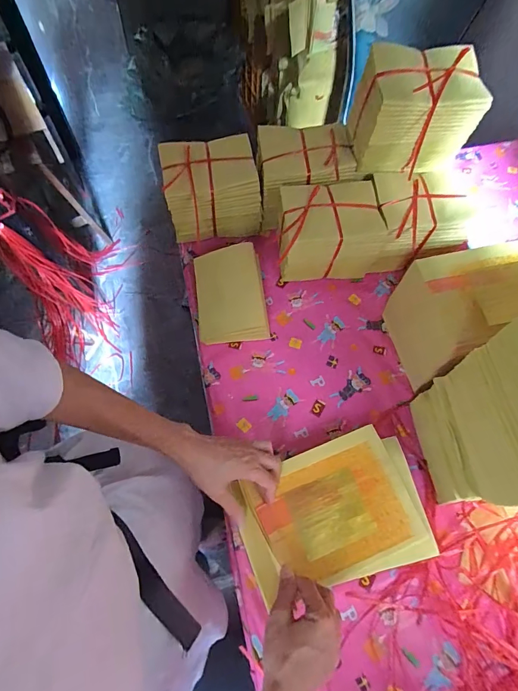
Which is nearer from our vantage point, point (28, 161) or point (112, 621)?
point (112, 621)

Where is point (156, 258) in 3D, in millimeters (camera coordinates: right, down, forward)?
(-441, -375, 1585)

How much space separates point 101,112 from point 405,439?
78.90 inches

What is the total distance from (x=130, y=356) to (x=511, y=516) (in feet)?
4.15

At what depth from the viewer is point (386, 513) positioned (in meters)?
0.50

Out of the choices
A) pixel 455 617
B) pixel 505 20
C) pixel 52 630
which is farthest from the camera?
pixel 505 20

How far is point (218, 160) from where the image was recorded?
2.103 ft

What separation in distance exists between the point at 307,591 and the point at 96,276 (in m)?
1.44

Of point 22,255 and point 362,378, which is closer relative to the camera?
point 362,378

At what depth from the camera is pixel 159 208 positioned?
1.66 meters

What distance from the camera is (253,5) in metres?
1.35

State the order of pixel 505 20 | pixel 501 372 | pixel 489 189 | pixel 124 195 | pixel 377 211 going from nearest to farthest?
1. pixel 501 372
2. pixel 377 211
3. pixel 489 189
4. pixel 505 20
5. pixel 124 195

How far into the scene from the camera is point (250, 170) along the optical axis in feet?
2.04

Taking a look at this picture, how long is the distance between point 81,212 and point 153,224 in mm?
287

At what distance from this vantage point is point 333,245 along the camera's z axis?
0.60 m

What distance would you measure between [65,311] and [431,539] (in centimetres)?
136.3

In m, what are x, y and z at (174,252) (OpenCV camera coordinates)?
(-0.367, -0.400, 1.594)

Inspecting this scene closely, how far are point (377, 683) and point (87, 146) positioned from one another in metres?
2.29

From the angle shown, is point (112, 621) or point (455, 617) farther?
point (455, 617)

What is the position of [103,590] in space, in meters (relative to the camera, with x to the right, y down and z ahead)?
(-0.115, 0.181, 0.273)

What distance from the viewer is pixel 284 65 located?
137.5cm

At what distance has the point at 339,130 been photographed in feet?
2.16

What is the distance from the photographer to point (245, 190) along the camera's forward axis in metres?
0.63
